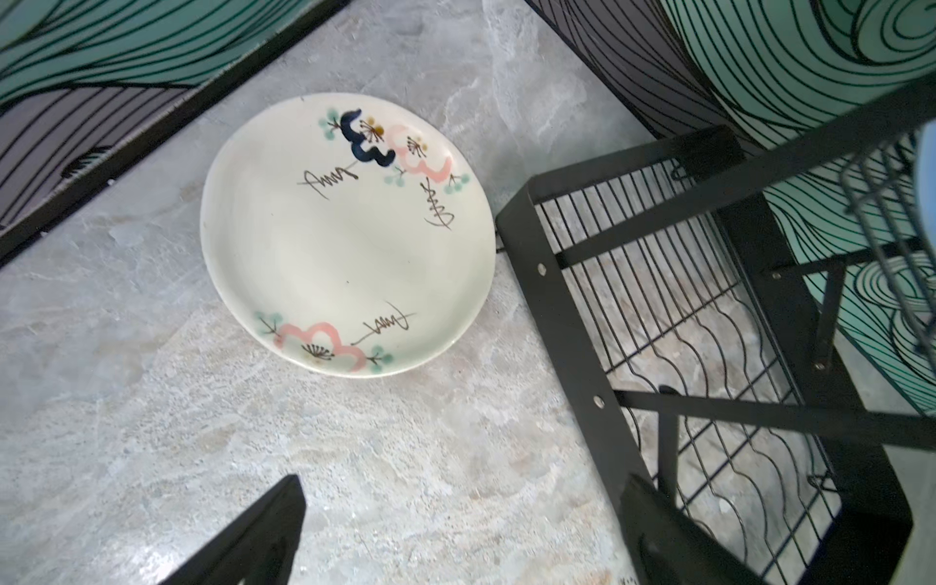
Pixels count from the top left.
Prompt: The cream floral plate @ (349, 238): offset from the fingertips, in the hand frame? No need to be exact.
Response: 81mm left, 16mm up, 176mm forward

